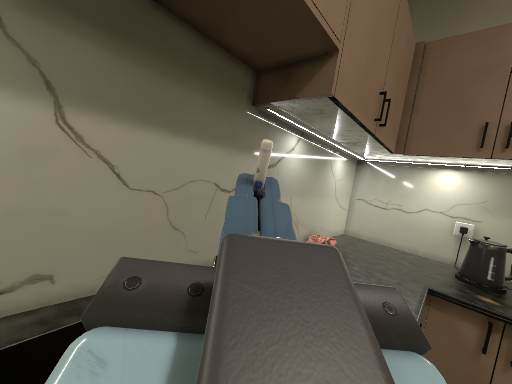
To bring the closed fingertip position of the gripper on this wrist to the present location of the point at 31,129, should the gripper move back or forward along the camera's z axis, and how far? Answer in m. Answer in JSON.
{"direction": "forward", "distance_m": 0.270}

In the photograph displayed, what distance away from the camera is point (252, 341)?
36 mm

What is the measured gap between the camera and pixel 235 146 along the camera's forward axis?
81.6 centimetres

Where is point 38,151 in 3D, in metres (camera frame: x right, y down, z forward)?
(-0.436, -0.081, 0.440)

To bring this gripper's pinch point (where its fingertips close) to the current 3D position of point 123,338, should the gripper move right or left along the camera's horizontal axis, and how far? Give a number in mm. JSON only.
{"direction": "left", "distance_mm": 30}

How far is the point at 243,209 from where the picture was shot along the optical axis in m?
0.114

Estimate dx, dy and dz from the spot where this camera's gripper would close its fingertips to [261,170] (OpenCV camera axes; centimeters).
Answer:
(0.4, -1.3, -2.5)

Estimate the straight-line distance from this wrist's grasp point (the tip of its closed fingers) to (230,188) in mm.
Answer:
680

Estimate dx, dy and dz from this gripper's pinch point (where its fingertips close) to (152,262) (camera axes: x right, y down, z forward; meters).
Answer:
(-0.032, 0.022, -0.089)

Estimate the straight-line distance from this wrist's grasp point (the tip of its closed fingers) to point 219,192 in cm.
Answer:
65.0

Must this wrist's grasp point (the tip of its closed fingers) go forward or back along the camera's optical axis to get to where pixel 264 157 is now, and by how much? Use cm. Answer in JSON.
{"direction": "back", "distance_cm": 3.0}

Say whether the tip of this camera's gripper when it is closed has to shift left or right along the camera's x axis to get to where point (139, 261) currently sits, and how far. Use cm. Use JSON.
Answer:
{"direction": "left", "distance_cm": 3.6}

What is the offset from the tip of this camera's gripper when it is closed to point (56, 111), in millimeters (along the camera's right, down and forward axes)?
(-408, -165, 291)

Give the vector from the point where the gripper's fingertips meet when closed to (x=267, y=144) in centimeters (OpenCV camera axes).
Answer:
(0.7, -2.7, -3.4)

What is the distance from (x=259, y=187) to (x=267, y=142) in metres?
0.030

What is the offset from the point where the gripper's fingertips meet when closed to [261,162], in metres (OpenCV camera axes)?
(0.004, -0.017, -0.028)

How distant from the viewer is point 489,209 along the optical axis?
128.5 cm

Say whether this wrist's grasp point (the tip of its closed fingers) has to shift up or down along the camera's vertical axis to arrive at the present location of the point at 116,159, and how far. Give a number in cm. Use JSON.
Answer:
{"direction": "up", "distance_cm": 8.0}
